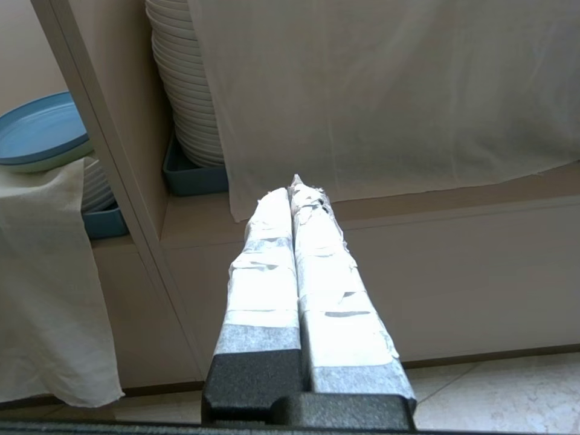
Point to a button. I can't spot any button.
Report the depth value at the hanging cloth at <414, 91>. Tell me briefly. The distance between the lens and the hanging cloth at <414, 91> is 0.465 m.
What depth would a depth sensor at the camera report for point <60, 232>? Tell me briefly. Point <60, 232> has a depth from the camera of 0.445 m.
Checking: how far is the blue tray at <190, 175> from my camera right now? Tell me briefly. In camera coordinates, the blue tray at <190, 175> has a depth of 0.507 m.
